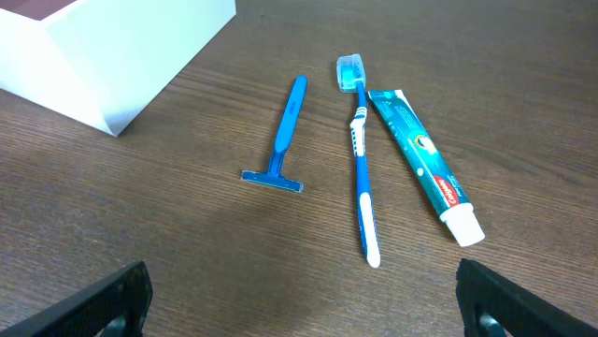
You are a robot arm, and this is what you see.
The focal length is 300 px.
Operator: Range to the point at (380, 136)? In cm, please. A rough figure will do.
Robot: 25
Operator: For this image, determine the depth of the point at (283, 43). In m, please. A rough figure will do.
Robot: 0.31
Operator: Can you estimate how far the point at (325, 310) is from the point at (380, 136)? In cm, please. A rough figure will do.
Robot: 14
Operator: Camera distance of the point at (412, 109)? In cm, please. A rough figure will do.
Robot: 27
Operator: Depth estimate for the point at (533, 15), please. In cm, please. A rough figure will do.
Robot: 38
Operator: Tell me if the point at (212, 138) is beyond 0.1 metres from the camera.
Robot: Yes
